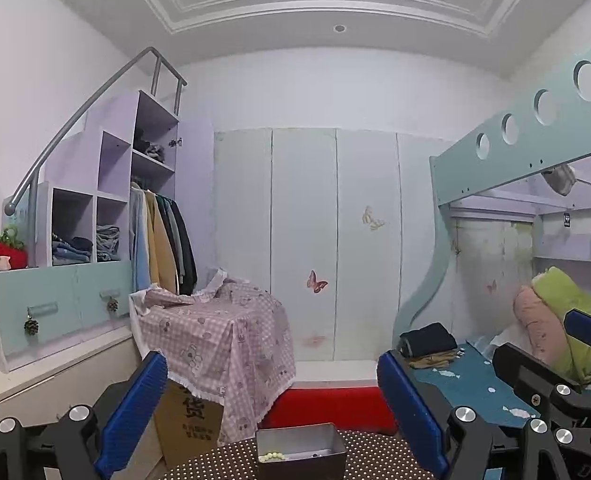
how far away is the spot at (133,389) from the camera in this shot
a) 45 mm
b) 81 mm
b) 81 mm
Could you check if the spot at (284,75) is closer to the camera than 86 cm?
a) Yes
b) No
b) No
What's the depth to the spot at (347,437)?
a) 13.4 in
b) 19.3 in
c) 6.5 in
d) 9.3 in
b) 19.3 in
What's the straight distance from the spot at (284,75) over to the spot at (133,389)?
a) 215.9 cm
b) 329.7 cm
a) 215.9 cm
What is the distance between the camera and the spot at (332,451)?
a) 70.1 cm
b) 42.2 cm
b) 42.2 cm
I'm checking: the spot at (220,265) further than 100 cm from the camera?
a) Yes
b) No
a) Yes
